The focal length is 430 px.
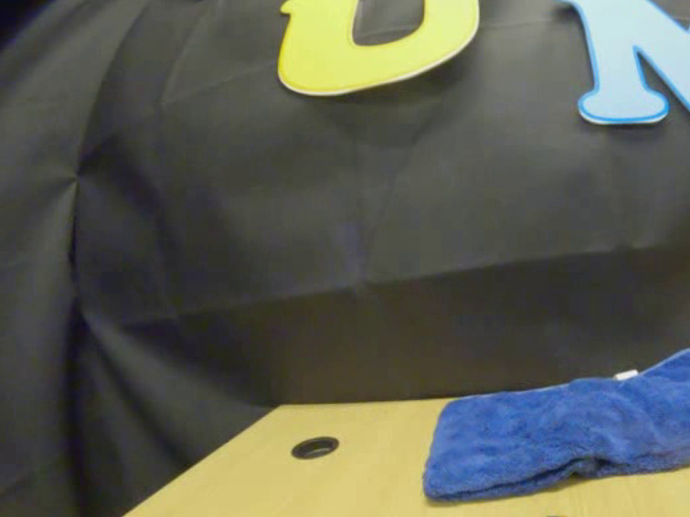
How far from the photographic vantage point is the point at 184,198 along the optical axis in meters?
0.630

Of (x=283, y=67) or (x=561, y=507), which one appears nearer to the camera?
(x=561, y=507)

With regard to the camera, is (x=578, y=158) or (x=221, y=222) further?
(x=221, y=222)

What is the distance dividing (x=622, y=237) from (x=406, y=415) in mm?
363

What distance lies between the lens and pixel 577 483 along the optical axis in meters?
0.238

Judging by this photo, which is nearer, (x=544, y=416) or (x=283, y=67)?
(x=544, y=416)

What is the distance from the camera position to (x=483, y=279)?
487 mm

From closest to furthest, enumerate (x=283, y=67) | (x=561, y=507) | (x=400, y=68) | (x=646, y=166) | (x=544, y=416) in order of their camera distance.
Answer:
1. (x=561, y=507)
2. (x=544, y=416)
3. (x=646, y=166)
4. (x=400, y=68)
5. (x=283, y=67)

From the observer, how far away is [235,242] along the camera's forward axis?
604mm

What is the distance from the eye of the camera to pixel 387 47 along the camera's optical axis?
0.542 meters

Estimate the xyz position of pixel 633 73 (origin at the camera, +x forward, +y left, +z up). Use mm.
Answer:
(429, -338, 308)

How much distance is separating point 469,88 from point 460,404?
0.443m

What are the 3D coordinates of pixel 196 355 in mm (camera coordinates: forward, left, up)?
(635, 247, -153)

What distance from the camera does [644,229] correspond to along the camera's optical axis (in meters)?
0.417

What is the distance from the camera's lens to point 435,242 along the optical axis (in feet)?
1.674

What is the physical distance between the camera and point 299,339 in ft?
1.886

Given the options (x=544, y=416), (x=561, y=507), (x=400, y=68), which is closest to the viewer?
(x=561, y=507)

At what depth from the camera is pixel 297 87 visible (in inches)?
22.89

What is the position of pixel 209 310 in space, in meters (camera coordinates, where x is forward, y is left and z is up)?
(0.622, 0.210, -0.075)

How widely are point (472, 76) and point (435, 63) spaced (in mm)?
55

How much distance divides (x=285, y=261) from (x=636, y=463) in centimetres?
48.8

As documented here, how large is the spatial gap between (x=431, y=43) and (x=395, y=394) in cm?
54.1

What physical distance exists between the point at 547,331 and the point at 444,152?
0.937ft
